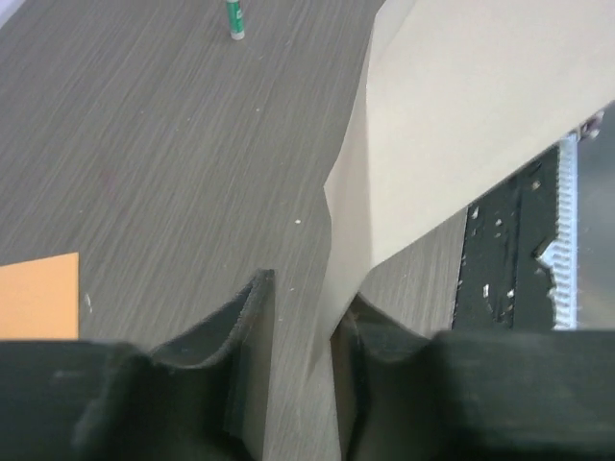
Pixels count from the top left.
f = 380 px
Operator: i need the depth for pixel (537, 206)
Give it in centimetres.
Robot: It's about 45.2 centimetres away.
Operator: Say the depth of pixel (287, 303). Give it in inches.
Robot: Close to 15.7 inches.
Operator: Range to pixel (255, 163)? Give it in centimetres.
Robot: 46.8 centimetres from the camera.
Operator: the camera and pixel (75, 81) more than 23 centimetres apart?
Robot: Yes
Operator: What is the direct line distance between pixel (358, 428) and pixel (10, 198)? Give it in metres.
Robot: Somewhere around 0.522 metres.
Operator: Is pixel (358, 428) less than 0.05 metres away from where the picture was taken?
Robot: No
